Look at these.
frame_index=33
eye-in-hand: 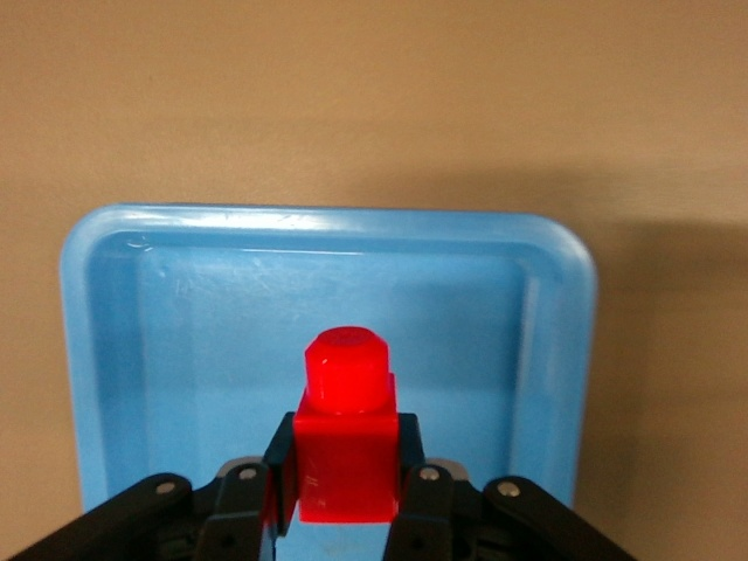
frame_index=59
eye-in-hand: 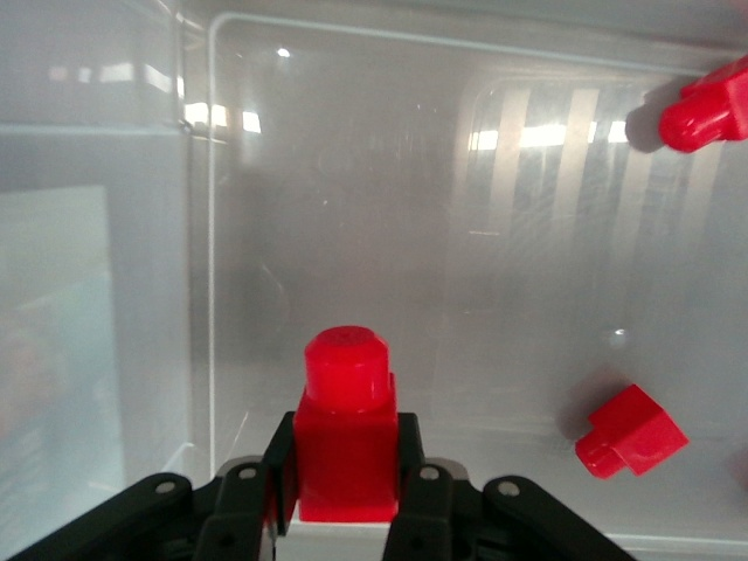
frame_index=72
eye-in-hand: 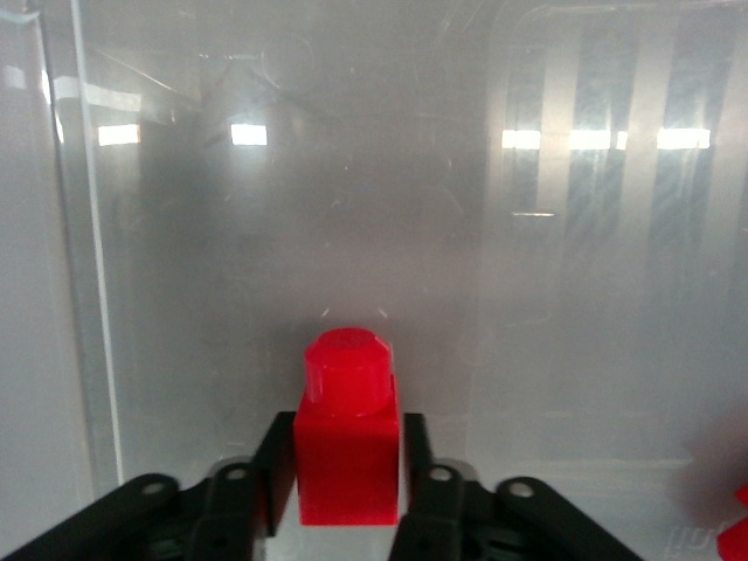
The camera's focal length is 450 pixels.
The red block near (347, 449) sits 12.9 cm from the camera.
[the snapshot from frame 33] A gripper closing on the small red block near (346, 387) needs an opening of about 3.1 cm.
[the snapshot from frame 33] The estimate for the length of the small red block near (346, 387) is 5.9 cm.
